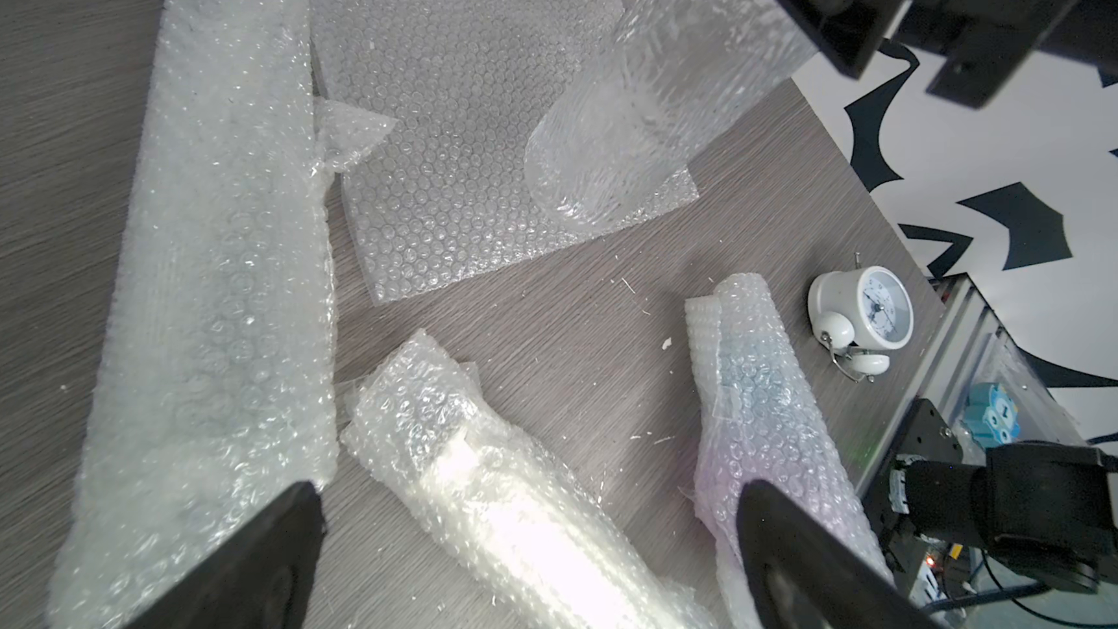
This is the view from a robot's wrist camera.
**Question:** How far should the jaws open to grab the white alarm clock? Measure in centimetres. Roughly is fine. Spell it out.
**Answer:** Ten centimetres

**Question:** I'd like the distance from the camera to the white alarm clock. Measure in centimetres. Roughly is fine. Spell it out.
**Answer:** Forty centimetres

